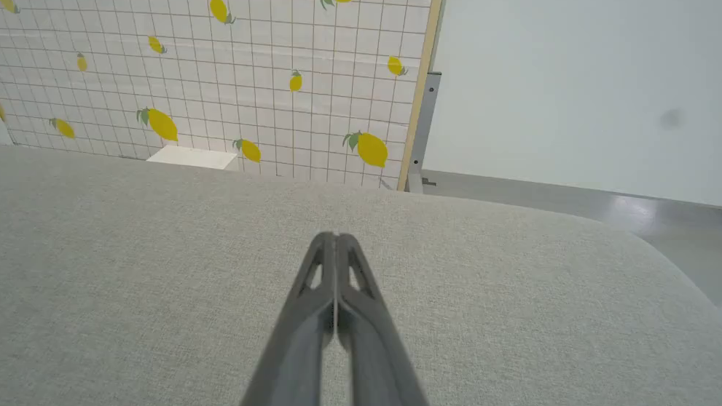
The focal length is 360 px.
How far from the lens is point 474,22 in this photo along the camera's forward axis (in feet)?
3.040

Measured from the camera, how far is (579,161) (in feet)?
3.590

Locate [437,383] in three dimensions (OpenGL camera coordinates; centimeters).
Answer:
(5.1, -12.1, -24.4)

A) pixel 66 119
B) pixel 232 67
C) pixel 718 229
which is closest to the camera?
pixel 232 67

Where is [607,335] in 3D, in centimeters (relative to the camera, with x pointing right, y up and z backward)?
(20.5, -11.0, -31.4)

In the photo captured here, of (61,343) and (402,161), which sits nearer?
(61,343)

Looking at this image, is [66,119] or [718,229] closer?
[66,119]

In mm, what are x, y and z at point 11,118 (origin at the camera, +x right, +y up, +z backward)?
(-1090, 268, -979)

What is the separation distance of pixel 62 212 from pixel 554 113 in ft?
3.644

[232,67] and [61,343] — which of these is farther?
[232,67]

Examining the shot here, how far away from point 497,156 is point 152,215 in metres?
0.991

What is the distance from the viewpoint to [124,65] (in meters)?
0.873

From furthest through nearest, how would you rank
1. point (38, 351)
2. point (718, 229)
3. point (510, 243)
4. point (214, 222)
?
point (718, 229) > point (510, 243) > point (214, 222) > point (38, 351)

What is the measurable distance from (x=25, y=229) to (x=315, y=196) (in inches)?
11.75

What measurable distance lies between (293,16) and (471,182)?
72.9cm

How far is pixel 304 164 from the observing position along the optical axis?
3.222ft

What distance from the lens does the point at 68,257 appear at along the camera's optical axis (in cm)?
28.6

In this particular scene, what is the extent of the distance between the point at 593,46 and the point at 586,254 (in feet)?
2.487

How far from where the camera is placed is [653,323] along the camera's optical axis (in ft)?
1.108

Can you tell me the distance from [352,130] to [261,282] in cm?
67.7

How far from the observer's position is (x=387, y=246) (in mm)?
361

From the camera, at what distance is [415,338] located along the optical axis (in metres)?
0.272

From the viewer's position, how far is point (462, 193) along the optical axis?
3.834ft
